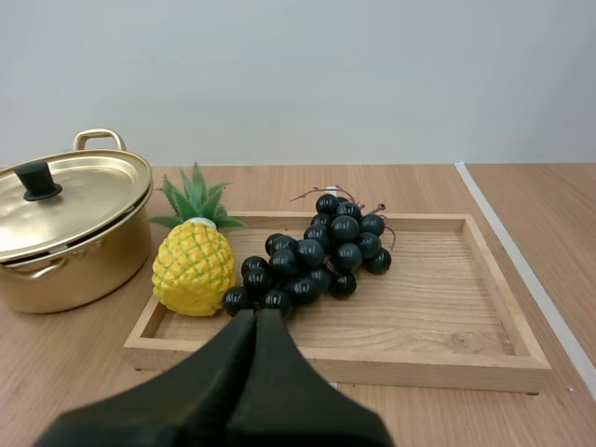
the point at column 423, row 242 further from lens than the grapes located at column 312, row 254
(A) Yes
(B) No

(A)

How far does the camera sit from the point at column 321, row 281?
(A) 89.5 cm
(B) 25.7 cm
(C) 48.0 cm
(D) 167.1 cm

(B)

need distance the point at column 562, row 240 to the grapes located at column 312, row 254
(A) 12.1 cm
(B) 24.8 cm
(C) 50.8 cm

(B)

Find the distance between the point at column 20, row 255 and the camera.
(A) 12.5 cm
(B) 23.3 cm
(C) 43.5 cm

(B)

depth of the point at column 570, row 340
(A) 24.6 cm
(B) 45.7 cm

(A)

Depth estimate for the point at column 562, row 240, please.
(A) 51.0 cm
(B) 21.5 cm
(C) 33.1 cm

(C)

